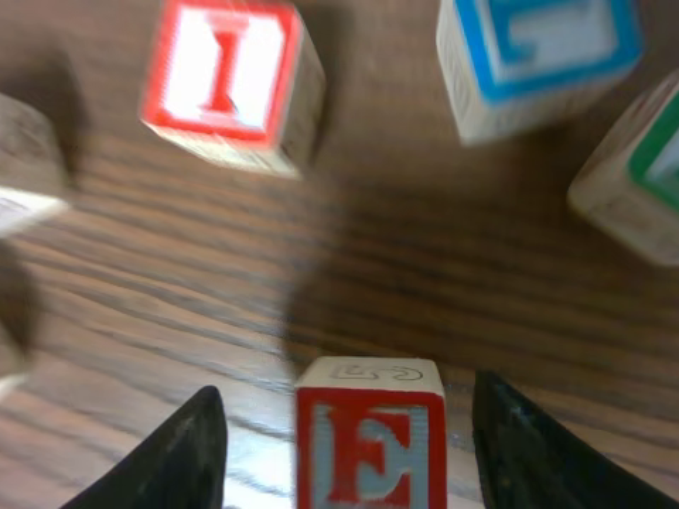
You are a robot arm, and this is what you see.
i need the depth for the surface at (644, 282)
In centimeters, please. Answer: Close to 11.2 centimeters.
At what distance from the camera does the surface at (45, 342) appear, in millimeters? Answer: I'd estimate 131 millimeters.
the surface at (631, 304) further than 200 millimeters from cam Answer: No.
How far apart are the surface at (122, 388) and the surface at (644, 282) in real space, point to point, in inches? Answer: It's about 5.5 inches.
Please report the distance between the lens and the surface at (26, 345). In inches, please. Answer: 5.2 inches from the camera.
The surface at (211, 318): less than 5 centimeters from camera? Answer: No.
